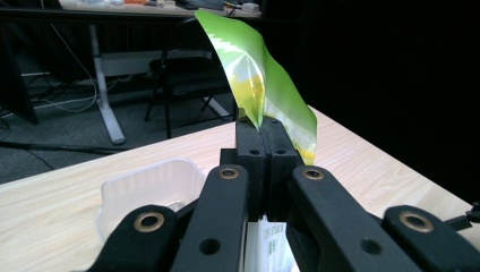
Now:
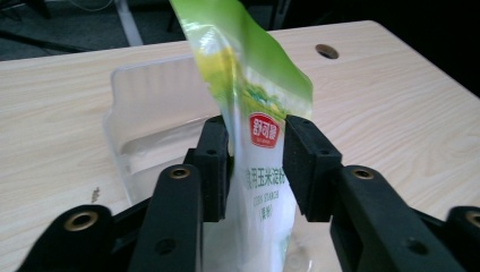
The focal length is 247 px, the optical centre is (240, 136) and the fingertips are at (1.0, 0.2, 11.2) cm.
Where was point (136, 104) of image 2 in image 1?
[119, 202]
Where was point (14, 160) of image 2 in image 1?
[23, 260]
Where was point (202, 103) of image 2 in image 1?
[169, 192]
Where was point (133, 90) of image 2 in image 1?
[116, 193]
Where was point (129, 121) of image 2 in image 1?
[114, 215]
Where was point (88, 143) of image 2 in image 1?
[82, 237]
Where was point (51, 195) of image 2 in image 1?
out of view
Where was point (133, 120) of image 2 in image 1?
[116, 214]
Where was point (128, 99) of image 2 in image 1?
[113, 199]
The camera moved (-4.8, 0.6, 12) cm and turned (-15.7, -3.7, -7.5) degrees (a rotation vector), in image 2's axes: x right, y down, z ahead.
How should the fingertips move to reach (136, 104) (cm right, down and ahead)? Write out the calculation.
Match in image 1: (119, 202)
Lens distortion: small
With the camera's turn undone = (119, 202) rotated by (15.7, 3.7, 7.5) degrees = (138, 118)
Shift in y = 118 - 104 = 14 px
Pixels from centre = 118 - 136 = -18 px
Depth = (focal length · move down - pixels from centre · move ahead) / shift = (247 · 0.6 - (-18) · 12) / 14 = (148.2 - (-216)) / 14 = 364.2 / 14 = 26.0 cm
Right of the camera = (x - centre x) · depth / focal length = (136 - 240) · 26.0 / 247 = -10.9 cm
Down from the camera = (y - centre y) · depth / focal length = (104 - 136) · 26.0 / 247 = -3.4 cm
Offset = (right, down, depth) - fingertips = (-10.9, -3.4, 26.0) - (1.0, 0.2, 11.2) = (-11.9, -3.6, 14.8) cm
Would closing now pinch that exact spot? no
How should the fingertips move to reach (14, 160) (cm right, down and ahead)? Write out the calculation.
Match in image 1: (23, 260)
Lens distortion: small
With the camera's turn undone = (23, 260) rotated by (15.7, 3.7, 7.5) degrees = (56, 156)
Shift in x = 56 - 14 = 42 px
Pixels from centre = 56 - 240 = -184 px
Depth = (focal length · move right - pixels from centre · move ahead) / shift = (247 · (-4.8) - (-184) · 12) / 42 = (-1185.6 - (-2208)) / 42 = 1022.4 / 42 = 24.3 cm
Right of the camera ≈ -22.5 cm
Down from the camera ≈ 2.4 cm
Offset = (right, down, depth) - fingertips = (-22.5, 2.4, 24.3) - (1.0, 0.2, 11.2) = (-23.5, 2.2, 13.1) cm
Would closing now pinch that exact spot? no
